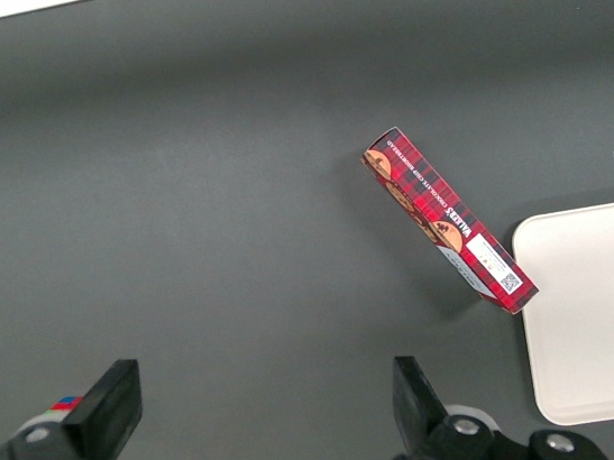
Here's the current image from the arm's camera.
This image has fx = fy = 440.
Query: Depth estimate for the spot at pixel (478,297), please.
[A] 1099 millimetres
[B] 284 millimetres
[C] 144 millimetres
[D] 558 millimetres
Result: [D]
Query: Looking at this photo, what's the depth of the spot at pixel (296,345)?
[A] 181 millimetres
[B] 264 millimetres
[C] 384 millimetres
[D] 560 millimetres
Result: [D]
Query: Not the pixel distance, the real one: how far is the spot at pixel (162,377) from the spot at pixel (28,115)?
[A] 381 millimetres
[B] 837 millimetres
[C] 174 millimetres
Result: [A]
Query: Give me the range from the camera to the spot at pixel (111,42).
[A] 541 millimetres
[B] 180 millimetres
[C] 312 millimetres
[D] 104 millimetres
Result: [A]
Query: What is the distance between the camera and the spot at pixel (293,395)?
[A] 1185 millimetres
[B] 563 millimetres
Result: [B]
Query: At what distance from the camera does the spot at pixel (372,102) appear?
[A] 548 millimetres
[B] 256 millimetres
Result: [A]
Query: Distance, the spot at pixel (478,297) to the spot at pixel (296,345)?
[A] 694 millimetres
[B] 407 millimetres
[C] 239 millimetres
Result: [C]
Query: What is the Euclidean distance between the spot at pixel (372,102) and the spot at pixel (293,395)?
[A] 240 millimetres
[B] 622 millimetres
[C] 387 millimetres
[D] 1001 millimetres
Result: [C]
